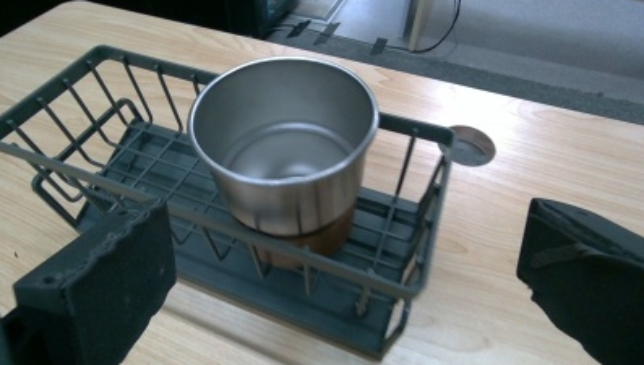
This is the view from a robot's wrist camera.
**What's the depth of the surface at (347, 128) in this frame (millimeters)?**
179 millimeters.

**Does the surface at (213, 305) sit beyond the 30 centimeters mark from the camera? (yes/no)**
No.

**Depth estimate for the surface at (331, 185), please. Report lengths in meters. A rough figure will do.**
0.13 meters.

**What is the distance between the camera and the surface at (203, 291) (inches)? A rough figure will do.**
9 inches.

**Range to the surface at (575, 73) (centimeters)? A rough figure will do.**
148 centimeters.

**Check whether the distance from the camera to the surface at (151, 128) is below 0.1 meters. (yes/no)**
No.

